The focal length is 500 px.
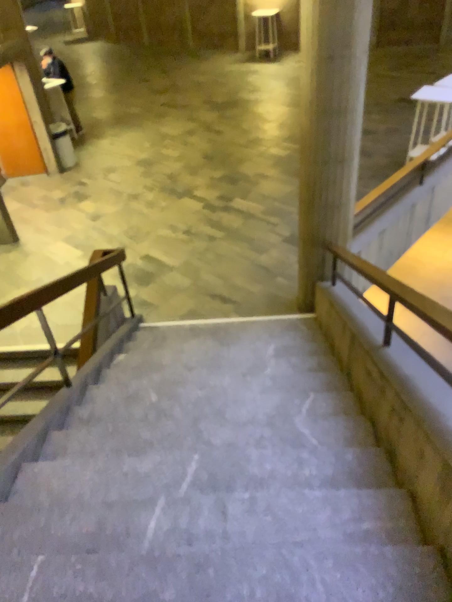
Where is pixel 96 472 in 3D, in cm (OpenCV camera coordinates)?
(-66, 92, 256)

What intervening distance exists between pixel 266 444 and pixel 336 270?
2.21m

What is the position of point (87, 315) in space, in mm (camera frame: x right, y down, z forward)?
(-1037, 155, 3732)

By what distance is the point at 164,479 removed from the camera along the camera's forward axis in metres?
2.47

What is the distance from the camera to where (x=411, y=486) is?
210cm

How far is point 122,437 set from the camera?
9.61 ft

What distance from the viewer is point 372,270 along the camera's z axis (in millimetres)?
3031

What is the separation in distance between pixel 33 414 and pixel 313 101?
3.17 meters

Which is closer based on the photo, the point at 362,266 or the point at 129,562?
the point at 129,562

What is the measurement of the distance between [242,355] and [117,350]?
1.14 metres

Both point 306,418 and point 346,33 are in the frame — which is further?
point 346,33

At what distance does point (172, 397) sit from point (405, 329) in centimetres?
168

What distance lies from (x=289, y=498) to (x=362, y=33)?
331 centimetres

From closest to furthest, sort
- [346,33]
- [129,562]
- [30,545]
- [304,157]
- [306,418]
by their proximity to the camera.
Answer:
[129,562] → [30,545] → [306,418] → [346,33] → [304,157]

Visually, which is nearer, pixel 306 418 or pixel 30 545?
pixel 30 545

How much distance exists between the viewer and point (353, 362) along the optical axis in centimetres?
326

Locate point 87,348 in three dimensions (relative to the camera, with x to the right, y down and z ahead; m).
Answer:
(-1.07, 0.41, 3.84)

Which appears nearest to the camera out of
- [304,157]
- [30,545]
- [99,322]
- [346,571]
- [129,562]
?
[346,571]

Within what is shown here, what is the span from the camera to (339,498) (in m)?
2.19

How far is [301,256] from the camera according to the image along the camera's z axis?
4.89 m

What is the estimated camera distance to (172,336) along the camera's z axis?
4.90 meters

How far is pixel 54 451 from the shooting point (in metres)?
2.81

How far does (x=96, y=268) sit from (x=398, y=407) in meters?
2.47
